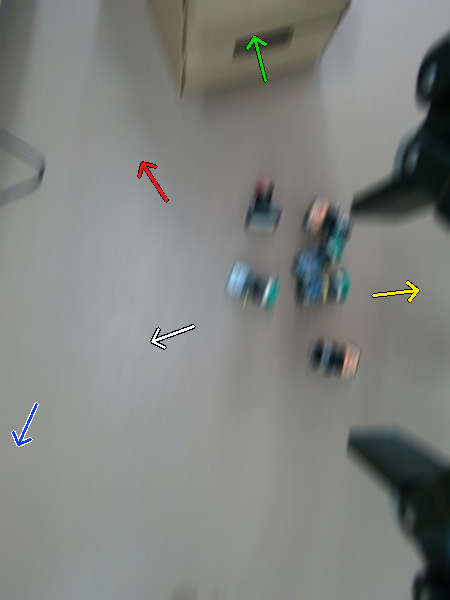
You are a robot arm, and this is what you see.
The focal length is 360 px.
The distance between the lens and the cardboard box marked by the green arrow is 0.48 metres.
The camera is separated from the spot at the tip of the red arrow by 0.56 metres.
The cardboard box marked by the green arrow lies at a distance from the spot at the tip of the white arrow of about 0.45 metres.
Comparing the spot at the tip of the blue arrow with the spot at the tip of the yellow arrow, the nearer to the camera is the spot at the tip of the blue arrow.
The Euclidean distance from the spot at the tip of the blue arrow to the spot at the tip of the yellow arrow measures 0.67 metres.
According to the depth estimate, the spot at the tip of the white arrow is 0.55 metres from the camera.
